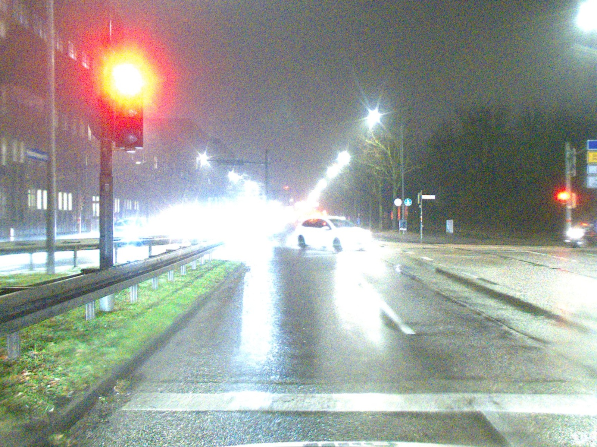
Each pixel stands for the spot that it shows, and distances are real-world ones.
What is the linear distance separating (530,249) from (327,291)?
16.8 metres

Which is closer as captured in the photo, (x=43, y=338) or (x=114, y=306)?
(x=43, y=338)

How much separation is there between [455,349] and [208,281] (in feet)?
22.1

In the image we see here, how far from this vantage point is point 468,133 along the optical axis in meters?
68.5

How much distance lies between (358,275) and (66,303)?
11338 mm

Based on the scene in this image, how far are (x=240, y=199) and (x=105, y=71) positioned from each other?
1314 inches

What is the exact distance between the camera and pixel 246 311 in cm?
1004

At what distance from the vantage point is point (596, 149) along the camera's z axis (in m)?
25.5

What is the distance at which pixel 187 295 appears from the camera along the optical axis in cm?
1042

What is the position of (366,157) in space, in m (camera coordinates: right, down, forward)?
(6.39, -5.94, 56.70)

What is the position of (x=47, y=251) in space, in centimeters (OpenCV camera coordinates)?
(-631, 67, 1539)

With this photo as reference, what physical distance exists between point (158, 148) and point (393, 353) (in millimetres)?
56056

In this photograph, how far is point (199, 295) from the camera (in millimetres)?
10756

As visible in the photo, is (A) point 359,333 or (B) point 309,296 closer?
(A) point 359,333

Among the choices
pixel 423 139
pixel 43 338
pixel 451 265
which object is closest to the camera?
pixel 43 338

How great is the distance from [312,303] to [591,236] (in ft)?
82.6

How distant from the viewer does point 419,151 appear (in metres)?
53.3

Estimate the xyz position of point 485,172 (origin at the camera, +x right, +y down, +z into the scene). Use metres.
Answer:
(19.85, -5.15, 63.40)

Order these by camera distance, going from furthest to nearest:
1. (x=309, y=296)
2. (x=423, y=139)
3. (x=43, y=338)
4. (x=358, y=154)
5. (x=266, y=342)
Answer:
(x=358, y=154), (x=423, y=139), (x=309, y=296), (x=266, y=342), (x=43, y=338)

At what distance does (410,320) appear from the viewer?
9.32m

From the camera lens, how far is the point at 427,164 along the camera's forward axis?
53.6 meters

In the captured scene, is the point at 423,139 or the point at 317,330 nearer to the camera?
the point at 317,330

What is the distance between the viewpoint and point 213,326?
8763 mm
